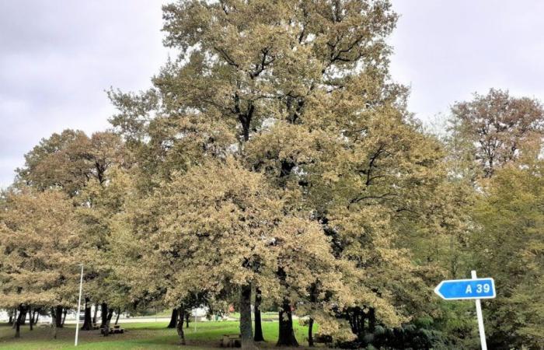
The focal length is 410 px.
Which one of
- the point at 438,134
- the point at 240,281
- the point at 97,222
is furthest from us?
the point at 97,222

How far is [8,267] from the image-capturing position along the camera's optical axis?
31031 millimetres

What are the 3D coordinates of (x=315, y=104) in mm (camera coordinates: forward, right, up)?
(17250, 1838, 2945)

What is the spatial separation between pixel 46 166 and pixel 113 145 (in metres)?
6.32

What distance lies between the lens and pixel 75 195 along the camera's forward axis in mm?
40156

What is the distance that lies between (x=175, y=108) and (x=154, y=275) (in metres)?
7.44

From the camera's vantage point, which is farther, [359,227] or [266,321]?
[266,321]

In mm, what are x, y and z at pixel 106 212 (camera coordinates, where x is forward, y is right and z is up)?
(33375, -13378, -3053)

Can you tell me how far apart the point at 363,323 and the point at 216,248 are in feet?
48.4

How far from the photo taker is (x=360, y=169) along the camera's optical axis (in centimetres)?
1773

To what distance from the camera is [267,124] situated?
65.0 ft

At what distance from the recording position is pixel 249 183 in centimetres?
1459

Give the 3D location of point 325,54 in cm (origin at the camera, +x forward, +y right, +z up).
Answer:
(1973, 255, 579)

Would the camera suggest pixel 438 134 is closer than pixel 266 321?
Yes

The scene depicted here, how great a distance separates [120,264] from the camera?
25.9m

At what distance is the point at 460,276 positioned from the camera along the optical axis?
1983 cm

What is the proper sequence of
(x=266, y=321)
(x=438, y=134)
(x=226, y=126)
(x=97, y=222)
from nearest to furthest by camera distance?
(x=226, y=126) → (x=438, y=134) → (x=97, y=222) → (x=266, y=321)

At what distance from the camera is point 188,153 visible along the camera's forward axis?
57.3 ft

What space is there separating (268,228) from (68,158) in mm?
31039

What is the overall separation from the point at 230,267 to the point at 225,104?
8.25 m

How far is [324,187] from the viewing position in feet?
58.0

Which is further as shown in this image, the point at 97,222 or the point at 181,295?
the point at 97,222

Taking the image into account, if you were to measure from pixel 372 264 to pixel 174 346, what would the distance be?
39.0 ft
